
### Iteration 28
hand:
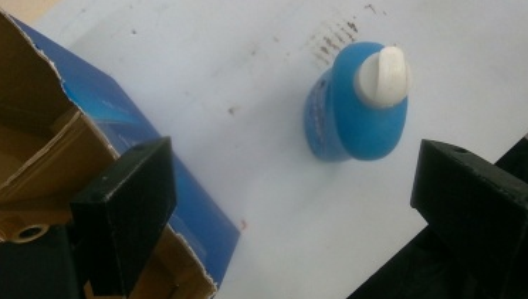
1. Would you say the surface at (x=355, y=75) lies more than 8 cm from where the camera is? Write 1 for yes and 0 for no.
1
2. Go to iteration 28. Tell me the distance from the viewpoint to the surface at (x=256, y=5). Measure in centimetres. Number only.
37.3

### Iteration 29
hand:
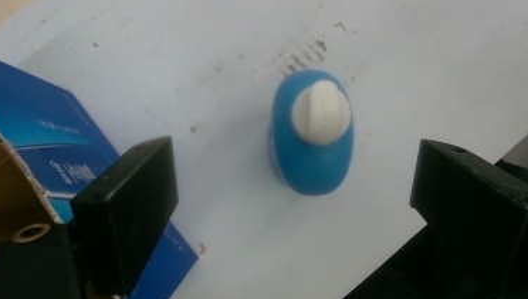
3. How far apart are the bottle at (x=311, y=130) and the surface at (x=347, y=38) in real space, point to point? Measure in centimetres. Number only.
24.2
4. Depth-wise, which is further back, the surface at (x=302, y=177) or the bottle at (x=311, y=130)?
surface at (x=302, y=177)
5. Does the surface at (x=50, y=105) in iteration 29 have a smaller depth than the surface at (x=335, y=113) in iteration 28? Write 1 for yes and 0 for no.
0
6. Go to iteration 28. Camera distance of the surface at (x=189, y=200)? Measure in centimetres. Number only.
27.8

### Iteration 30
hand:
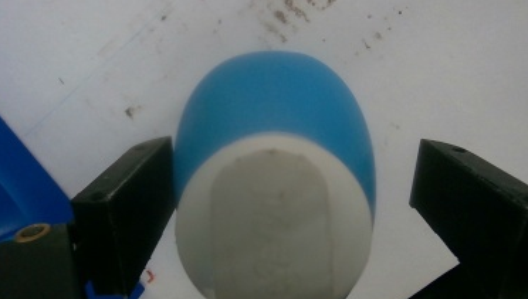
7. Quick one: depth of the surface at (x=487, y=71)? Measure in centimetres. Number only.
22.3
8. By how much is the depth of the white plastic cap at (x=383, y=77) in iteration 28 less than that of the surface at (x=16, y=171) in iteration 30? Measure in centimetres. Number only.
4.2
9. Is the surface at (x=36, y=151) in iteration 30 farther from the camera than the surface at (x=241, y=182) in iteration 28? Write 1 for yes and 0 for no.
0
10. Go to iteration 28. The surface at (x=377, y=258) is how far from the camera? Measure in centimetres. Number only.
36.2
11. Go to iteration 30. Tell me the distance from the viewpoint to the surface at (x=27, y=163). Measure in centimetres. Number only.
23.0
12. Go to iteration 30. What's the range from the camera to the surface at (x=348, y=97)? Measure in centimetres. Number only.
22.8
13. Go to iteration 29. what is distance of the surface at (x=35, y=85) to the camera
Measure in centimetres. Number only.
27.9
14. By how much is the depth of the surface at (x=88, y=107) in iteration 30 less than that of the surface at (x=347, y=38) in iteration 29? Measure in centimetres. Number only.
12.6
